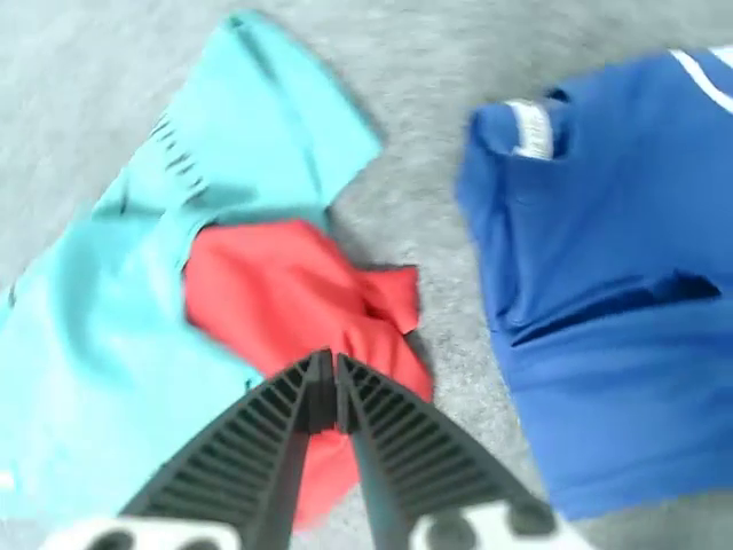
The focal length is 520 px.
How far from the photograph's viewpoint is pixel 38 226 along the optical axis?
0.333 metres

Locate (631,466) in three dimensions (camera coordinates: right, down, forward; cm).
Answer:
(13.2, 9.4, 25.7)

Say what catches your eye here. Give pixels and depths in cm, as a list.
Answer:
- teal shirt (195, 195): 30.0 cm
- blue shirt (607, 287): 24.5 cm
- crumpled red shirt (298, 298): 24.6 cm

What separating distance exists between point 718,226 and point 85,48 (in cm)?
36.9

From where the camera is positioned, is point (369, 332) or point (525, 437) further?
point (525, 437)

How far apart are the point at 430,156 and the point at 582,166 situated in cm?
7.8

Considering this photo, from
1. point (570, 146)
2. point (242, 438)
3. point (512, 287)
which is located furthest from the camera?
point (512, 287)

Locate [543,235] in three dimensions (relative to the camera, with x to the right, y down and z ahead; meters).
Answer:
(0.084, -0.019, 0.244)

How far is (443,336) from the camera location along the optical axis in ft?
0.915

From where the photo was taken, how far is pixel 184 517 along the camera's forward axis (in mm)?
78

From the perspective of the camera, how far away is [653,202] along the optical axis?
24.5cm

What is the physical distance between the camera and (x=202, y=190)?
0.300 metres

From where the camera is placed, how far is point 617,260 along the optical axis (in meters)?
0.245

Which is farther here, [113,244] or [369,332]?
[113,244]

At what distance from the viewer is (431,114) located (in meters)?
0.279

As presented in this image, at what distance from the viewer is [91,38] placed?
324 millimetres

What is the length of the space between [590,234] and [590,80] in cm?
7.1

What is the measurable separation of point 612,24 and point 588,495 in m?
0.236
